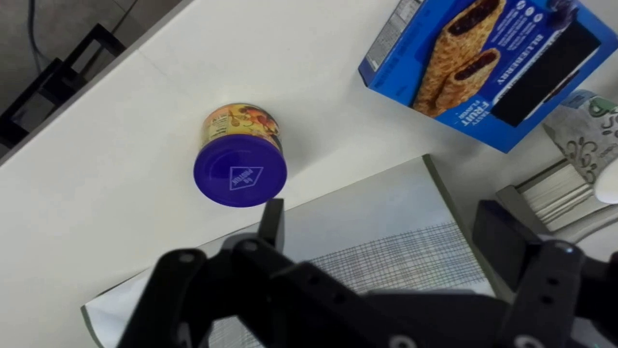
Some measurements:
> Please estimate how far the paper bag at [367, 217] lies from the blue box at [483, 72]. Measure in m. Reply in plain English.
Measured point to point, the paper bag at [367, 217] and the blue box at [483, 72] are 0.186 meters apart.
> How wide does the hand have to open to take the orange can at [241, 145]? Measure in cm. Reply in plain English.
The real-world width of the orange can at [241, 145] is close to 7.9 centimeters.
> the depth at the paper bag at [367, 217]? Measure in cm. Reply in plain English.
The paper bag at [367, 217] has a depth from the camera of 40.1 centimeters.
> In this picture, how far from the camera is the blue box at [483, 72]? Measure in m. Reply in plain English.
Along the camera's viewing axis, the blue box at [483, 72] is 0.315 meters out.
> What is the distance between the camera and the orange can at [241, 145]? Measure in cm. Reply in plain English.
From the viewpoint of this photo, the orange can at [241, 145] is 31.7 centimeters away.
